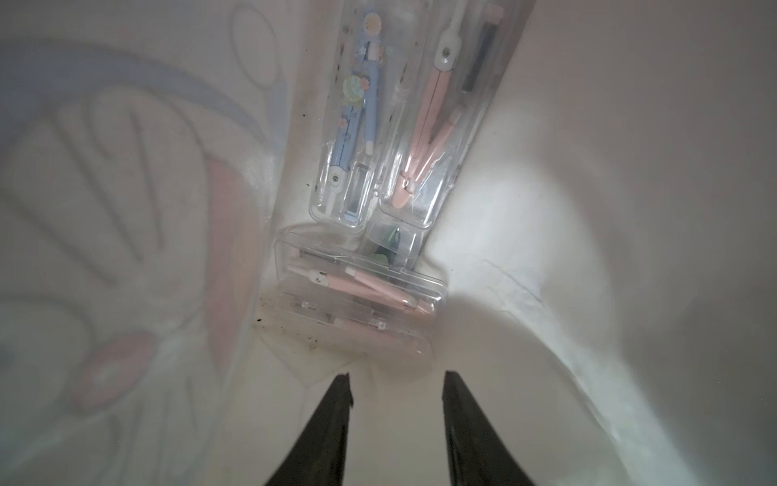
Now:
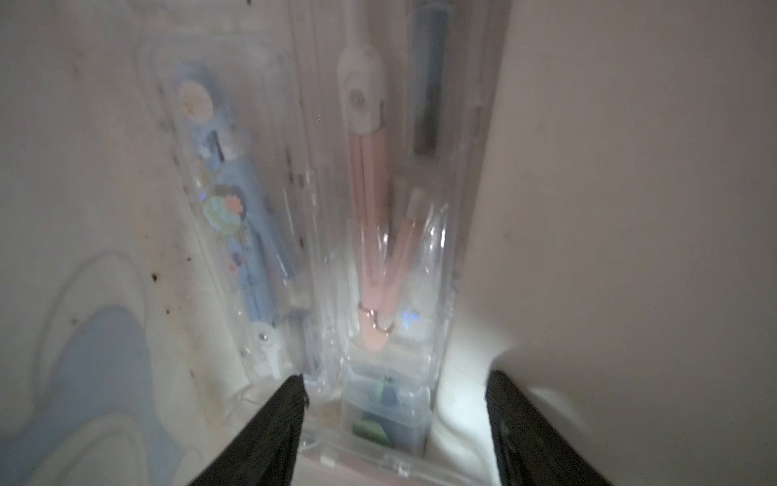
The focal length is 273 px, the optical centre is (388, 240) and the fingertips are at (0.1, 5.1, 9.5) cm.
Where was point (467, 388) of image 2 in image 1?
[447, 238]
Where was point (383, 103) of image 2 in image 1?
[456, 59]
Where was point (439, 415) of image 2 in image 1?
[424, 255]
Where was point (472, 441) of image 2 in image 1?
[440, 269]
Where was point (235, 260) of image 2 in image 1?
[346, 119]
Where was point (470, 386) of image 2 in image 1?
[449, 237]
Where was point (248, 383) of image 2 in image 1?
[301, 219]
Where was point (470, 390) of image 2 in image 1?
[449, 239]
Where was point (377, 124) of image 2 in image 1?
[450, 68]
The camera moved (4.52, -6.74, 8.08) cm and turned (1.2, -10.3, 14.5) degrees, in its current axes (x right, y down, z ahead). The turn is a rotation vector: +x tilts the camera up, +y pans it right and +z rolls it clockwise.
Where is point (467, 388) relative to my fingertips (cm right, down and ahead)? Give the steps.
Same point in image 1: (447, 238)
Lens distortion: small
With the camera's turn undone = (447, 238) rotated by (-1.2, 10.3, -14.5) degrees = (499, 222)
Shift in y = 222 - 388 = -166 px
Pixels from centre = 222 - 240 = -18 px
Depth = (focal length × move down - pixels from centre × move ahead) / shift = (273 × (-6.74) - (-18) × 8.08) / (-166) = (-1840.02 - (-145.44)) / (-166) = -1694.58 / (-166) = 10.2 cm
Right of the camera ≈ 3.0 cm
Down from the camera ≈ 5.2 cm
Offset = (right, down, depth) - fingertips = (3.0, 5.2, 10.2) - (0.1, 5.1, 9.5) = (2.9, 0.1, 0.7) cm
Between the fingers? maybe
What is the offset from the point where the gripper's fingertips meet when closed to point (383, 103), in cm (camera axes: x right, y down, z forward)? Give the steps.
Same point in image 1: (456, 59)
Lens distortion: small, but non-square pixels can throw off triangulation
Depth by eye ≈ 7.6 cm
Right of the camera ≈ -0.1 cm
Down from the camera ≈ -3.5 cm
Offset = (right, down, depth) - fingertips = (-0.1, -3.5, 7.6) - (0.1, 5.1, 9.5) = (-0.2, -8.6, -1.9) cm
Between the fingers? no
